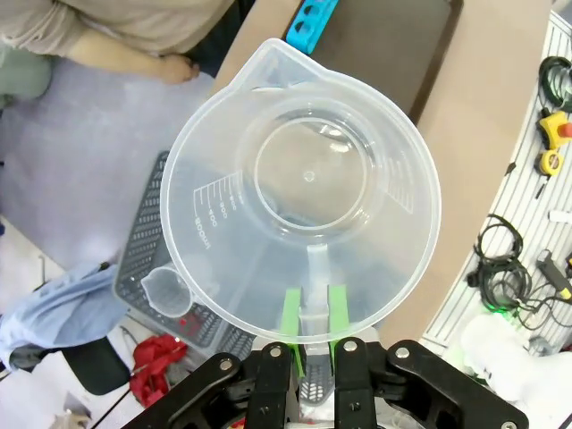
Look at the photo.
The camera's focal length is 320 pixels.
1. what depth is pixel 557,281 at
(Unit: cm) Answer in JSON.
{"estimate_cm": 63.3}
2. Out of pixel 165,325 and pixel 172,102, which one is the farther away? Answer in JSON.
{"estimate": "pixel 172,102"}
3. How far from the camera would you say pixel 109,31 is? (Unit: cm) Answer in JSON.
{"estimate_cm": 50.1}
4. Assess if pixel 457,76 is at a larger distance from the camera than pixel 118,341. Answer in JSON.
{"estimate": false}
5. Is the camera more than 20 cm away from pixel 493,50? Answer in JSON.
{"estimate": true}
